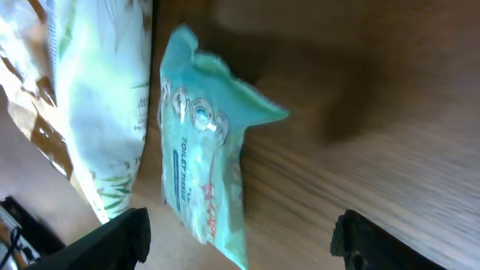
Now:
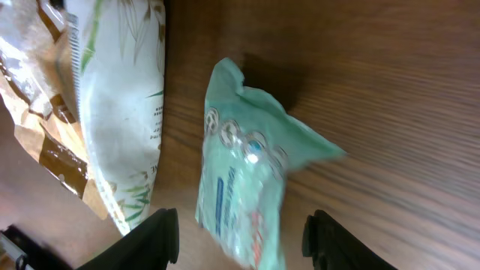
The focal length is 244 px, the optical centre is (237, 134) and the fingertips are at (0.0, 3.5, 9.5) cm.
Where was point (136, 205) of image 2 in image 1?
[115, 195]
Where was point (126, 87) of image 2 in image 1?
[106, 77]
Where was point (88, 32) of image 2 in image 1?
[65, 19]
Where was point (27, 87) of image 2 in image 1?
[19, 65]
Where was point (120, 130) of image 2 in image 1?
[100, 119]
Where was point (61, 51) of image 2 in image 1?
[47, 33]
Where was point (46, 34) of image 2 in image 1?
[33, 15]
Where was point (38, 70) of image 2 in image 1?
[25, 50]
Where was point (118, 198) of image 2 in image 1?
[97, 187]
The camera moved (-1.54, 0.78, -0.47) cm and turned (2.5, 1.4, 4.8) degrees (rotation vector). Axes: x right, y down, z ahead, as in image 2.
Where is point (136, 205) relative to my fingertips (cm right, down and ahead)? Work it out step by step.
In image 1: (115, 195)
Lens distortion: small
Corrected for the turn = (115, 195) rotated by (-2.5, -1.4, -4.8) degrees = (112, 218)
Parallax in x = 112 - 136 = -24 px
Pixels from centre = 112 - 237 = -125 px
Depth = (focal length × move right - pixels from centre × move ahead) / parallax = (244 × (-1.54) - (-125) × (-0.47)) / (-24) = (-375.76 - 58.75) / (-24) = -434.51 / (-24) = 18.1 cm
Right of the camera = (x - centre x) × depth / focal length = (136 - 237) × 18.1 / 244 = -7.5 cm
Down from the camera = (y - centre y) × depth / focal length = (205 - 134) × 18.1 / 244 = 5.3 cm
From the fingertips = (right, down, depth) - fingertips = (-7.5, 5.3, 18.1) - (0.0, 3.5, 9.5) = (-7.5, 1.8, 8.6) cm
If I closed now, would that point be between the fingertips? no
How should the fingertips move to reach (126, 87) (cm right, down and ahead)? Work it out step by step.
In image 1: (106, 77)
Lens distortion: small
Corrected for the turn = (106, 77) rotated by (-2.5, -1.4, -4.8) degrees = (95, 99)
Parallax in x = 95 - 126 = -31 px
Pixels from centre = 95 - 237 = -142 px
Depth = (focal length × move right - pixels from centre × move ahead) / parallax = (244 × (-1.54) - (-142) × (-0.47)) / (-31) = (-375.76 - 66.74) / (-31) = -442.5 / (-31) = 14.3 cm
Right of the camera = (x - centre x) × depth / focal length = (126 - 237) × 14.3 / 244 = -6.5 cm
Down from the camera = (y - centre y) × depth / focal length = (87 - 134) × 14.3 / 244 = -2.8 cm
From the fingertips = (right, down, depth) - fingertips = (-6.5, -2.8, 14.3) - (0.0, 3.5, 9.5) = (-6.5, -6.3, 4.8) cm
If I closed now, would that point be between the fingertips? no
